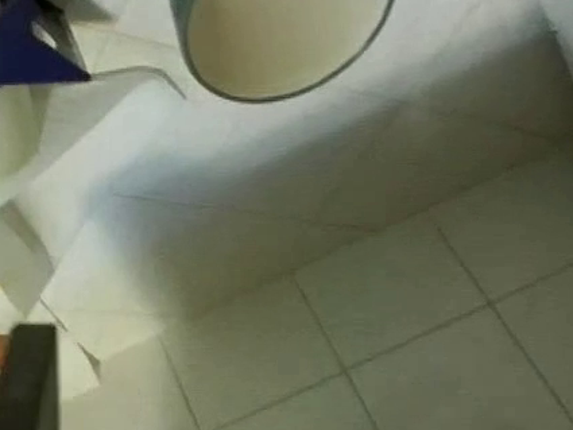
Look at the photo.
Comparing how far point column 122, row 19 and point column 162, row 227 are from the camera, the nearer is point column 122, row 19.
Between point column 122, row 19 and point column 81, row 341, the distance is 28 cm.
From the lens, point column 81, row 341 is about 70 cm away.
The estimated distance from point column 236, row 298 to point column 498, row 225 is 19 cm.
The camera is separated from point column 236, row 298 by 74 cm.
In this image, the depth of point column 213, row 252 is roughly 69 cm.
